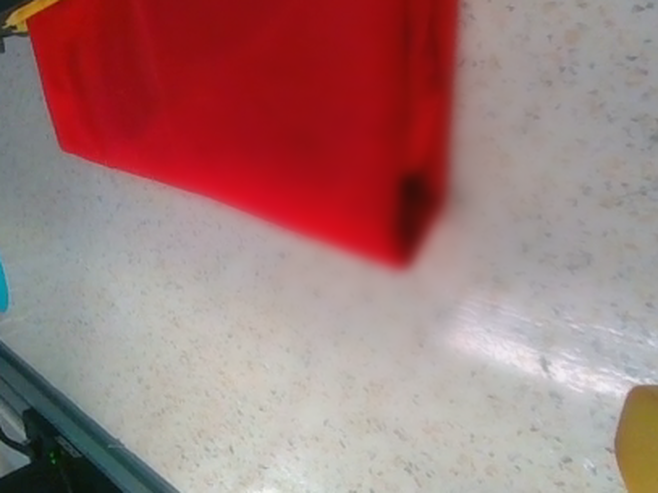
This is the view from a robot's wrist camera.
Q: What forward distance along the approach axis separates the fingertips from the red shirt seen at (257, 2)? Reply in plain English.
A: The red shirt seen at (257, 2): 0.172 m.
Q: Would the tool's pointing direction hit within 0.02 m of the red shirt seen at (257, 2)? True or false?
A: false
